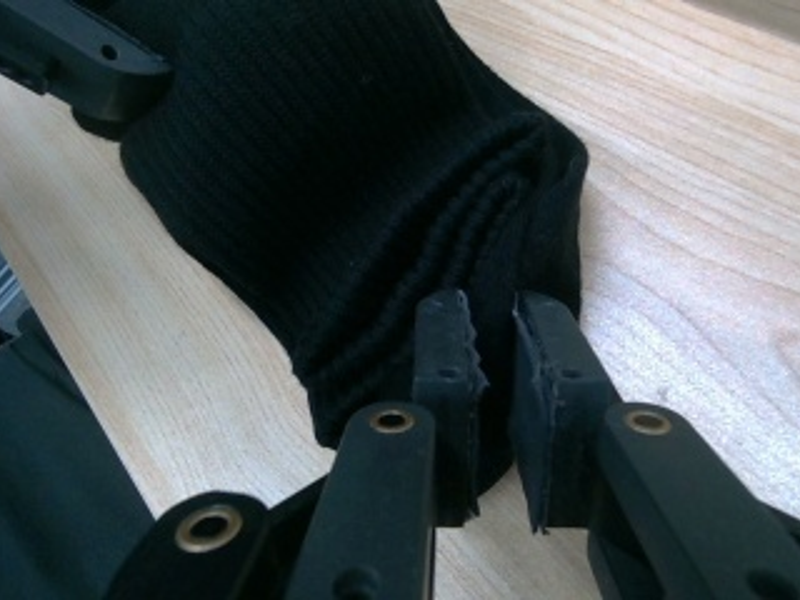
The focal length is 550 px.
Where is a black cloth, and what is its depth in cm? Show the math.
Position in the image: (356, 176)
Edges: (178, 240), (576, 240)
Apparent span = 576 − 178 = 398 px
Actual span ≈ 8.3 cm
Depth = focal length × actual span / apparent span = 550 × 8.3 / 398 = 11.5 cm
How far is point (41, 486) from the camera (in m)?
0.222
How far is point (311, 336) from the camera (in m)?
0.104
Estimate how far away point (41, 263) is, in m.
0.196
